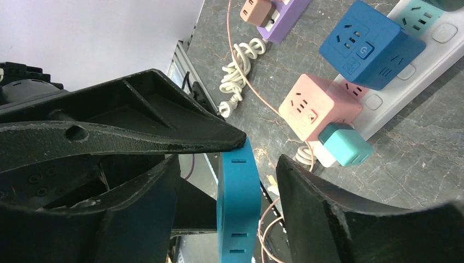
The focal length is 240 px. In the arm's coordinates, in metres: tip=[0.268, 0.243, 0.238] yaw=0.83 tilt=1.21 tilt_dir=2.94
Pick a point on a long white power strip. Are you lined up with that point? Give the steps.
Long white power strip: pixel (384, 102)
Where the gripper would land if lowered straight down: (351, 152)
Offset right in the picture ≈ 0.014 m
Offset up in the picture ≈ 0.054 m
Picture right, in the arm's axes = (cos(yaw), sin(yaw)) = (cos(0.83), sin(0.83)) = (0.675, 0.738)
Picture up, in the arm's axes = (-sin(yaw), cos(yaw)) = (-0.738, 0.675)
Move = offset right × picture right + offset up × picture up = 0.014 × (0.675, 0.738) + 0.054 × (-0.738, 0.675) = (-0.030, 0.047) m
Target = tip + move = (0.268, 0.243) + (-0.030, 0.047) = (0.238, 0.290) m
Length of the move = √((-0.030)² + 0.047²) = 0.056 m
Lined up (within 0.02 m)? 0.056 ≥ 0.02, so no
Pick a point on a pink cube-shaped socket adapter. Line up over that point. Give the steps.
Pink cube-shaped socket adapter: pixel (318, 104)
Where the gripper would land if lowered straight down: (351, 152)
Offset right in the picture ≈ -0.029 m
Offset up in the picture ≈ 0.052 m
Picture right, in the arm's axes = (cos(yaw), sin(yaw)) = (cos(0.83), sin(0.83)) = (0.675, 0.738)
Picture up, in the arm's axes = (-sin(yaw), cos(yaw)) = (-0.738, 0.675)
Move = offset right × picture right + offset up × picture up = -0.029 × (0.675, 0.738) + 0.052 × (-0.738, 0.675) = (-0.058, 0.014) m
Target = tip + move = (0.268, 0.243) + (-0.058, 0.014) = (0.210, 0.257) m
Length of the move = √((-0.058)² + 0.014²) = 0.060 m
Lined up before moving (within 0.02 m)? 0.060 ≥ 0.02, so no
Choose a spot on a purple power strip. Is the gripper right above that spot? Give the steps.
Purple power strip: pixel (290, 10)
Where the gripper would land if lowered straight down: (351, 152)
Offset right in the picture ≈ -0.116 m
Offset up in the picture ≈ 0.220 m
Picture right, in the arm's axes = (cos(yaw), sin(yaw)) = (cos(0.83), sin(0.83)) = (0.675, 0.738)
Picture up, in the arm's axes = (-sin(yaw), cos(yaw)) = (-0.738, 0.675)
Move = offset right × picture right + offset up × picture up = -0.116 × (0.675, 0.738) + 0.220 × (-0.738, 0.675) = (-0.241, 0.063) m
Target = tip + move = (0.268, 0.243) + (-0.241, 0.063) = (0.027, 0.306) m
Length of the move = √((-0.241)² + 0.063²) = 0.249 m
Lined up (within 0.02 m)? 0.249 ≥ 0.02, so no
